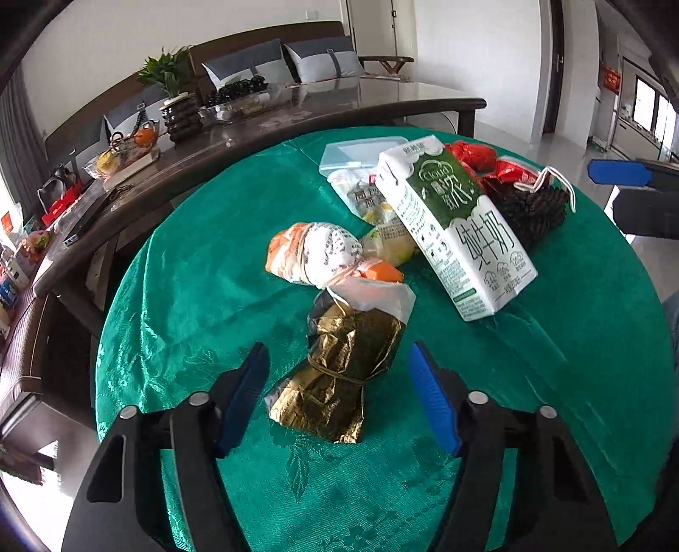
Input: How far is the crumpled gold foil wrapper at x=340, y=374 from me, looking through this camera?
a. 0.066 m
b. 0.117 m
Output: b. 0.117 m
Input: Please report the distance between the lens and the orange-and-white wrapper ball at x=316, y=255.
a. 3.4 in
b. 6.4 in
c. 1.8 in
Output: b. 6.4 in
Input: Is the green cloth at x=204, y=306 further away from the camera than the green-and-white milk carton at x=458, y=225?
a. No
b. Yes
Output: b. Yes
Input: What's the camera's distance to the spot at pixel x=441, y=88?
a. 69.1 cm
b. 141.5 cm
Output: a. 69.1 cm
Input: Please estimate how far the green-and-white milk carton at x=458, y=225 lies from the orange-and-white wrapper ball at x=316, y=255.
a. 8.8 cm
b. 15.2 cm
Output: a. 8.8 cm
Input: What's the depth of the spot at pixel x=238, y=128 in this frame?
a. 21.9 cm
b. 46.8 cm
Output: b. 46.8 cm
